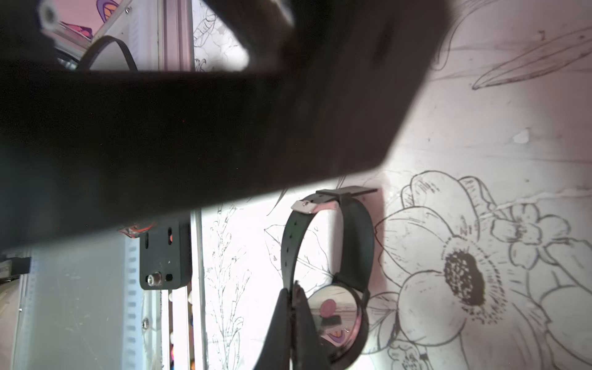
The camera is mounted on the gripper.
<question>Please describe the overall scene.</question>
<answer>A watch with a dark strap stands on a pale surface decorated with line drawings of flowers and leaves. Dark gripper parts reach into the view, with a large blurry one across the top. On the left there is some equipment with pale rails and a dark bracket.</answer>
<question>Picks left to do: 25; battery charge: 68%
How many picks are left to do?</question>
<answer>There are 25 picks left to do.</answer>
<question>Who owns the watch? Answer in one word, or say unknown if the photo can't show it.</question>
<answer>Unknown</answer>
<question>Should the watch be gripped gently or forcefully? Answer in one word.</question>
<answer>Gently</answer>
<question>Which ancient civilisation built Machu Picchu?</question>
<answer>The Inca</answer>
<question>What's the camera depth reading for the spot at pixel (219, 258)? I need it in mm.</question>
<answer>178 mm</answer>
